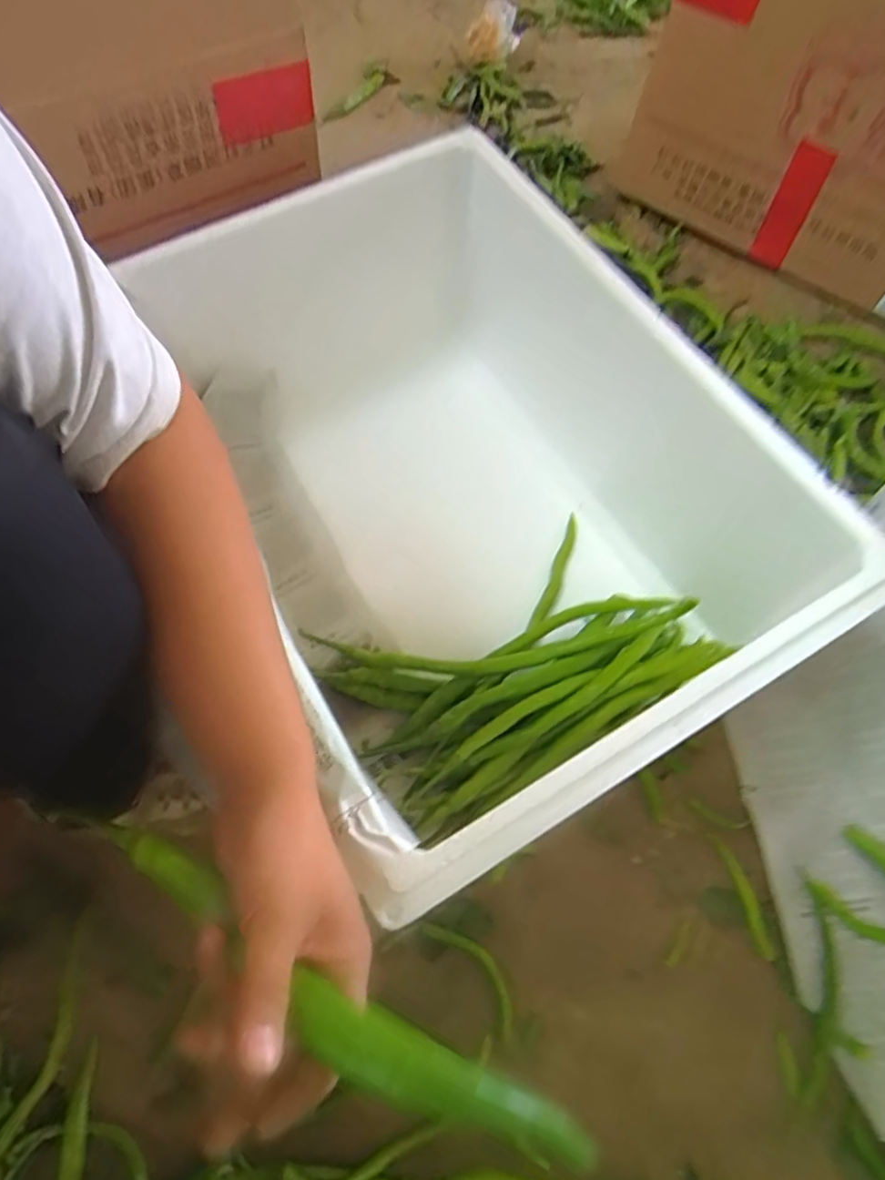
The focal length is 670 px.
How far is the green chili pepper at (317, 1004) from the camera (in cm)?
29.5
